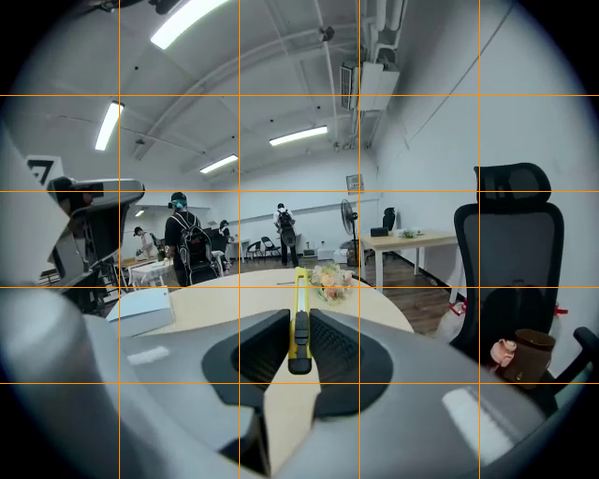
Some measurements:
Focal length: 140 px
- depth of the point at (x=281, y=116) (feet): 8.4
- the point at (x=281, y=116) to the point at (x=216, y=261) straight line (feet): 10.9
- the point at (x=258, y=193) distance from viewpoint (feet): 15.4
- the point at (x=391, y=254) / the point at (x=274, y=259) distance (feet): 11.7
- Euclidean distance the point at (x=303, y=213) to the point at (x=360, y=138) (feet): 9.5
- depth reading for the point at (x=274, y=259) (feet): 15.5
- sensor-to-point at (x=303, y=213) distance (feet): 15.1
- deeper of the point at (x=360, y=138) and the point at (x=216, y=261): point at (x=360, y=138)
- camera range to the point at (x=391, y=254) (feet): 11.0
